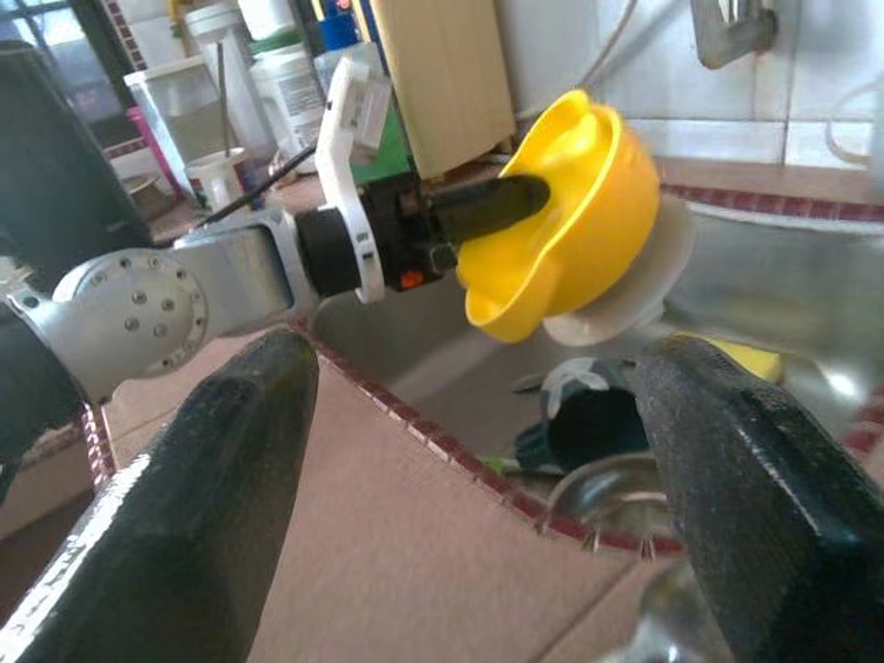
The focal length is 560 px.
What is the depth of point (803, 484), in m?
0.060
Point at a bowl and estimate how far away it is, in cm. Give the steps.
Position in the image: (575, 221)
Opposite edges: (495, 337), (623, 124)
Apparent size = √((623 − 495)² + (337 − 124)²) = 249 px
Actual size ≈ 10.5 cm
Distance = focal length × actual size / apparent size = 560 × 10.5 / 249 = 23.6 cm
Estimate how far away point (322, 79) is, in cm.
51.6
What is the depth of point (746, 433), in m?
0.068
